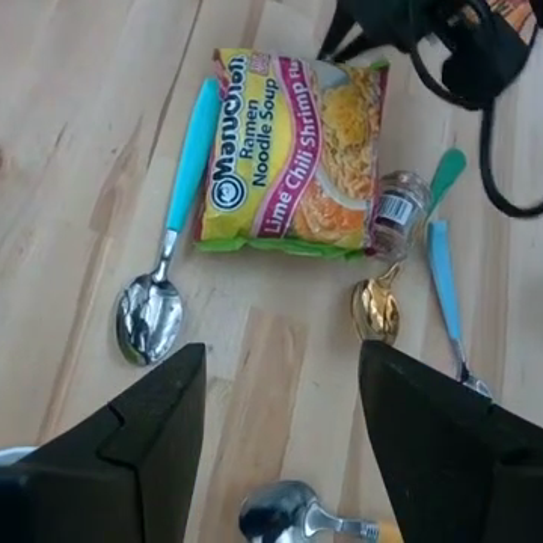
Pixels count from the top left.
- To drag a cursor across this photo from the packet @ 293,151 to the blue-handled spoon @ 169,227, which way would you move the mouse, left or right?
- left
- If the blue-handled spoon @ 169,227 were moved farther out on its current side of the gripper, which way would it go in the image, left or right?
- left
